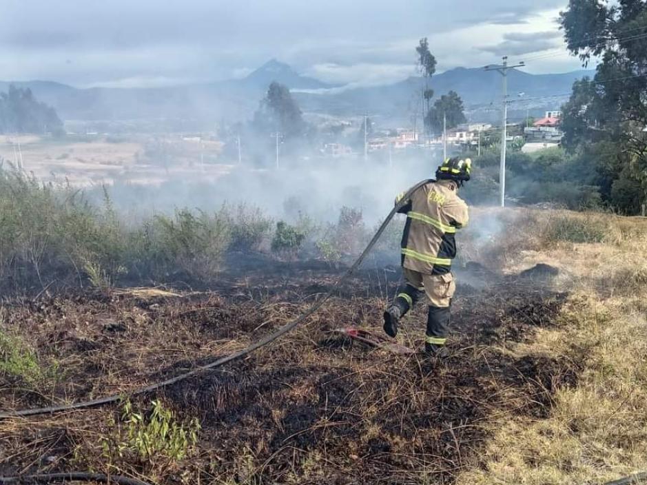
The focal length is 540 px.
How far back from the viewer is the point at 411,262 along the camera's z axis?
5192mm

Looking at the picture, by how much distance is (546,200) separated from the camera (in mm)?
28367

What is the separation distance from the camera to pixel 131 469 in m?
3.25

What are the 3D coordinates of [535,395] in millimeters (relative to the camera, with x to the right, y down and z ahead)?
(1715, 1239, 4322)

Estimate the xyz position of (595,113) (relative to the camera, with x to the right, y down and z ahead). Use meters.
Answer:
(12.63, -5.99, 24.80)

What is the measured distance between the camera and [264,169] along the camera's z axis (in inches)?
1375

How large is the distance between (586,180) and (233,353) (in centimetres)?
2694

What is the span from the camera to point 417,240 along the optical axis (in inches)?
204

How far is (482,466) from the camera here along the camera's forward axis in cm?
347

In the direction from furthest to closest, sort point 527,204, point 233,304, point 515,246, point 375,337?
point 527,204 → point 515,246 → point 233,304 → point 375,337

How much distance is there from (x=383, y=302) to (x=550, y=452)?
10.9 feet

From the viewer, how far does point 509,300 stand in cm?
696

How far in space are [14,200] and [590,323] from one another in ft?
25.8

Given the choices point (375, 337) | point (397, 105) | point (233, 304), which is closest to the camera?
point (375, 337)

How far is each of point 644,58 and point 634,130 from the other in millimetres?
2884

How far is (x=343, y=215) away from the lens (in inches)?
518

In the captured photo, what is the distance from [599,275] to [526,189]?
2852 cm

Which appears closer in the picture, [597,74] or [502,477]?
[502,477]

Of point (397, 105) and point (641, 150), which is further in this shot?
point (397, 105)

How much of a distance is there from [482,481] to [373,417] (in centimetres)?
95

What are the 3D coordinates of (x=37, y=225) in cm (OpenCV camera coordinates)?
(-399, -24, 750)

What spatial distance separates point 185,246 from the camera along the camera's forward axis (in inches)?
335

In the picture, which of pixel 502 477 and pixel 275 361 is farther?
pixel 275 361
